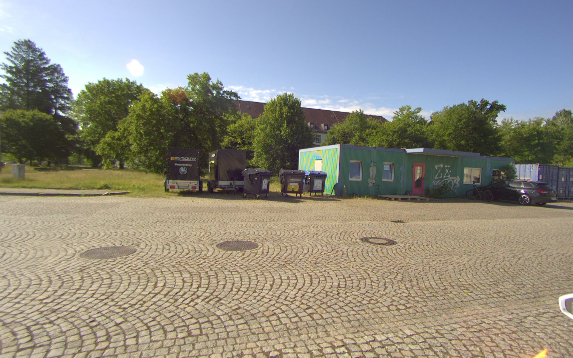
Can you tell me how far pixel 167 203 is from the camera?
11.8 m

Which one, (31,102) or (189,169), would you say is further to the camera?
(31,102)

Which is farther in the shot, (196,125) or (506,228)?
(196,125)

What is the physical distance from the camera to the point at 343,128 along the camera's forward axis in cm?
6447

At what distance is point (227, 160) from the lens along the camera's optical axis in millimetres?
16061

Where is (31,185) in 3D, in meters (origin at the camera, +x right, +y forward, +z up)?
(-13.61, 15.56, -0.22)

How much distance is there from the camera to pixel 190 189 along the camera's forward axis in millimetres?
17424

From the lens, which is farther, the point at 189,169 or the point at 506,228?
the point at 189,169

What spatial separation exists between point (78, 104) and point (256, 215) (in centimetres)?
6294

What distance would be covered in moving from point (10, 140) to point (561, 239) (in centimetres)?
7583

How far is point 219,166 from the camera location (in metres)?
16.0

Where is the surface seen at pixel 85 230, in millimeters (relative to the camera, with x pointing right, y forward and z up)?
(-4566, 6592, -1070)

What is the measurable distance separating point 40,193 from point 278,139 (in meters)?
31.4

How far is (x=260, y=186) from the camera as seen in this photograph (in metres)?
14.6

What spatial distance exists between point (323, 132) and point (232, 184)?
66.3 m

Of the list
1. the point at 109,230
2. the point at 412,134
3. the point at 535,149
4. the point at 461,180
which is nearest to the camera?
the point at 109,230

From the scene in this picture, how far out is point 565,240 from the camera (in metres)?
7.46

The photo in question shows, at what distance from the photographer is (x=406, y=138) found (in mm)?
41350

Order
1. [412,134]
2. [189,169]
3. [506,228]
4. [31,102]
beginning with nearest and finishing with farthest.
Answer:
1. [506,228]
2. [189,169]
3. [412,134]
4. [31,102]

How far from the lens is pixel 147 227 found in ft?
24.4

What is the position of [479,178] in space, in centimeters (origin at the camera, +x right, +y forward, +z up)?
(1425, 2198, 19)

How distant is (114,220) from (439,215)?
1133cm

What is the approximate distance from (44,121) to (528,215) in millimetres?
75477
